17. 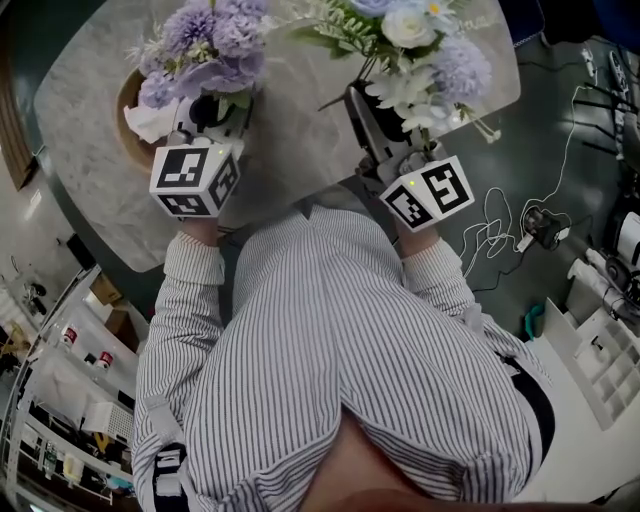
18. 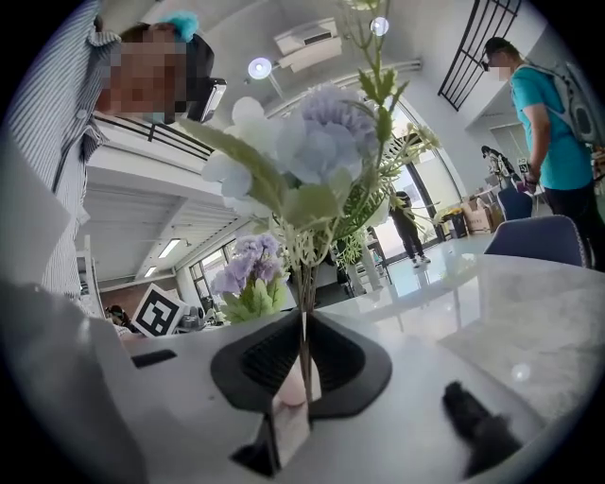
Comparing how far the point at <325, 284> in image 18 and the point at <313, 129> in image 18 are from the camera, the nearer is the point at <313, 129> in image 18.
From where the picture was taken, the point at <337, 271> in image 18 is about 2.86 m away.
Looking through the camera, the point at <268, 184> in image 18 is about 0.09 m away.
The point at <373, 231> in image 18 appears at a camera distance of 3.00 m.
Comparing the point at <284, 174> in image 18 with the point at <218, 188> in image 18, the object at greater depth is the point at <218, 188> in image 18.
